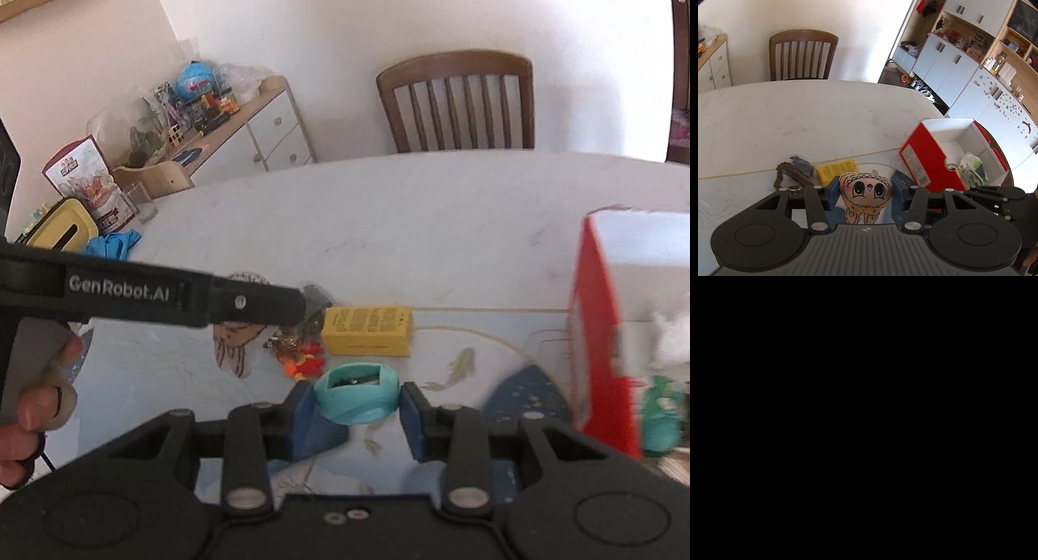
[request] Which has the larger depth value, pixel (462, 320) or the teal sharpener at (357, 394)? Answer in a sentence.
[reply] In terms of distance to the camera, between pixel (462, 320) and the teal sharpener at (357, 394) the larger belongs to pixel (462, 320).
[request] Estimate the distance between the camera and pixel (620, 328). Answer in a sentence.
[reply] Pixel (620, 328) lies at roughly 5.9 inches from the camera.
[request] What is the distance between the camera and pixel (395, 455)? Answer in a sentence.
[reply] The depth at pixel (395, 455) is 9.8 inches.
